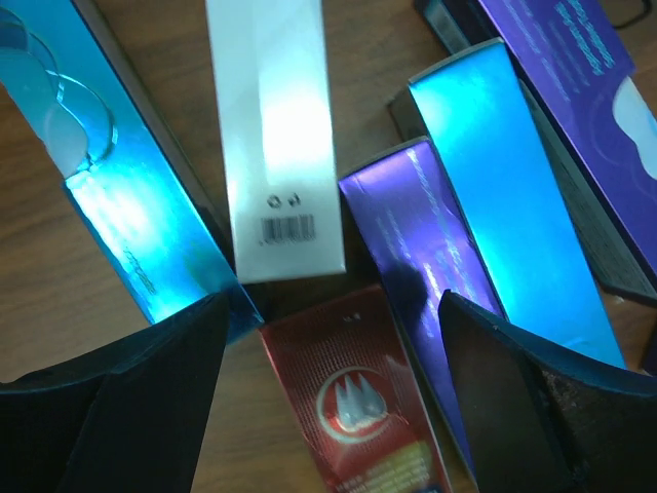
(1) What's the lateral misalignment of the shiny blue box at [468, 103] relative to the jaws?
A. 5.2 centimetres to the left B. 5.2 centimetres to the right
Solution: B. 5.2 centimetres to the right
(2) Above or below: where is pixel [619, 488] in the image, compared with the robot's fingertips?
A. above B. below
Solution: B. below
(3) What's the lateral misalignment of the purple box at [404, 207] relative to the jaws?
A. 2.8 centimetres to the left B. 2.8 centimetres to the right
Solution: B. 2.8 centimetres to the right
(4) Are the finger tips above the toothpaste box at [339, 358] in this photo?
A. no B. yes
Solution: B. yes
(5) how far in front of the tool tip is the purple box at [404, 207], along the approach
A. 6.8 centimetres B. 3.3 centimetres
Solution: B. 3.3 centimetres
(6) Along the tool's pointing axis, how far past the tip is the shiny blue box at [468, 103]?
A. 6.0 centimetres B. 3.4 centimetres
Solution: A. 6.0 centimetres
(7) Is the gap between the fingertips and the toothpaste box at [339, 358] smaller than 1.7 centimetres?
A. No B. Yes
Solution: A. No
